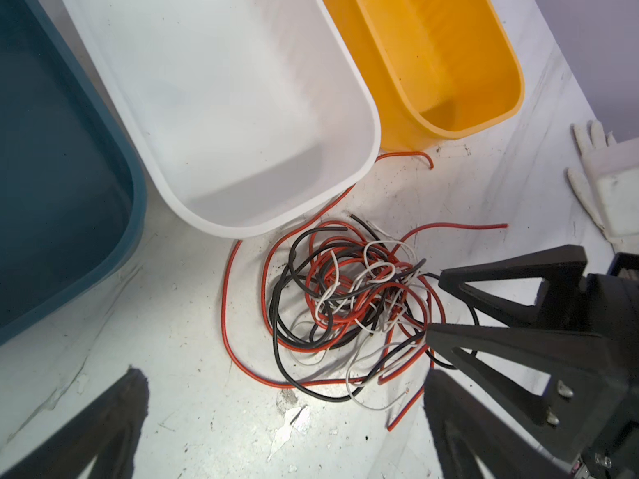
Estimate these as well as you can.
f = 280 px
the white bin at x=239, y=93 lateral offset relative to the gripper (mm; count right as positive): -40
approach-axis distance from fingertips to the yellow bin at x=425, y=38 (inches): 12.8
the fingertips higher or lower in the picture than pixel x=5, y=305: lower
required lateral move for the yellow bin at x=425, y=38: right
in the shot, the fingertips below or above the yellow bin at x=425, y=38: below
